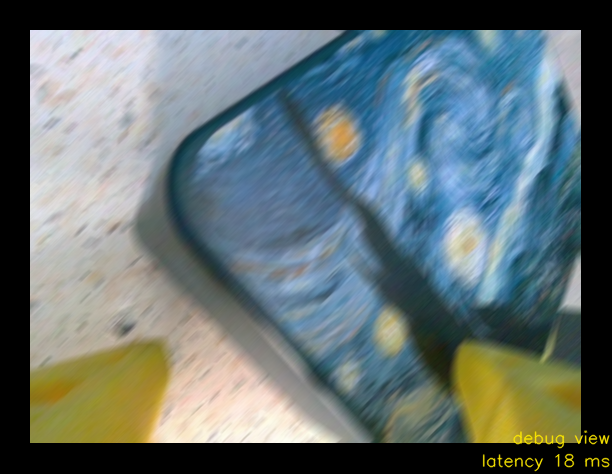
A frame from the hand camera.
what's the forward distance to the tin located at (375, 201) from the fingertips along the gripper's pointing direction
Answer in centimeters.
0.5cm

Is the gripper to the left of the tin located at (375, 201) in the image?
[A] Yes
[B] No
A

